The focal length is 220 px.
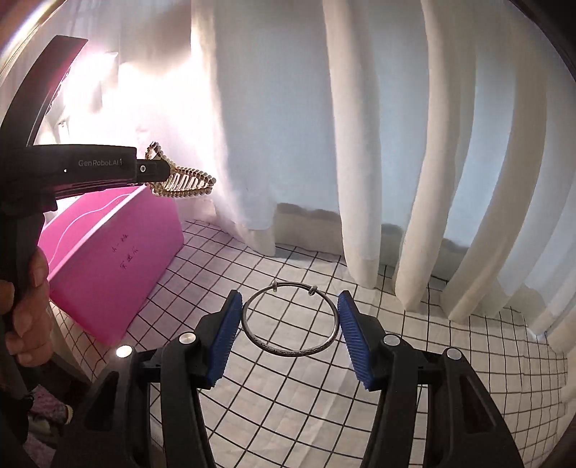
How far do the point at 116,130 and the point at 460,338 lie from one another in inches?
34.52

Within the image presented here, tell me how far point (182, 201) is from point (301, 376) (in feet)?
1.59

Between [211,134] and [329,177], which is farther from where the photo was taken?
[329,177]

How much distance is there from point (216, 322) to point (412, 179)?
1.113 ft

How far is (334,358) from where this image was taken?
273 millimetres

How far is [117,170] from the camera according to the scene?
0.09 meters

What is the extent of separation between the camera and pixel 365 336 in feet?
0.26

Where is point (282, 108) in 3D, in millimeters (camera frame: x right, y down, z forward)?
(-11, -227, 316)

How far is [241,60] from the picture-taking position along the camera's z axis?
0.740 ft

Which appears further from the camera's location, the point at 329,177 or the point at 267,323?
the point at 329,177

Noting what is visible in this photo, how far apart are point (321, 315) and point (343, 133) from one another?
0.26m

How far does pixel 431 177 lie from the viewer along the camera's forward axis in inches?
7.94

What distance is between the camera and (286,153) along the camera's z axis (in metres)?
0.37

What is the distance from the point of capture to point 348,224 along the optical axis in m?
0.33

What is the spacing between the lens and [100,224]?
0.702 feet

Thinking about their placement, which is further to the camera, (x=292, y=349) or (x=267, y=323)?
(x=267, y=323)

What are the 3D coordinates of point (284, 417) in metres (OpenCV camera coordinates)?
(-0.006, 0.209, 0.211)

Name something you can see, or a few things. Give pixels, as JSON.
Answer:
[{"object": "bangle", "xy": [290, 346]}]
